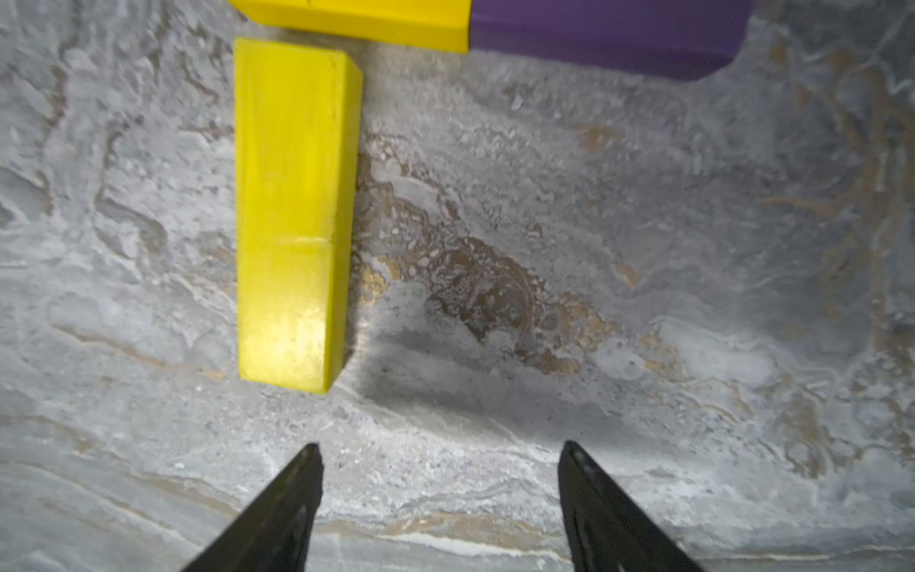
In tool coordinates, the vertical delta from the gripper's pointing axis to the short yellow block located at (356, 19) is 10.6cm up.
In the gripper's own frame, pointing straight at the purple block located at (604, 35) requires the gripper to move up.
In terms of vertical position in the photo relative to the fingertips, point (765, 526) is further down.
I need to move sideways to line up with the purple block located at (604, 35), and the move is 3.6cm right.
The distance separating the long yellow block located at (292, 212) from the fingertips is 8.0cm.
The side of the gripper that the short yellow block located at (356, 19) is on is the left.
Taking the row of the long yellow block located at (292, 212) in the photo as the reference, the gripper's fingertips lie below it.
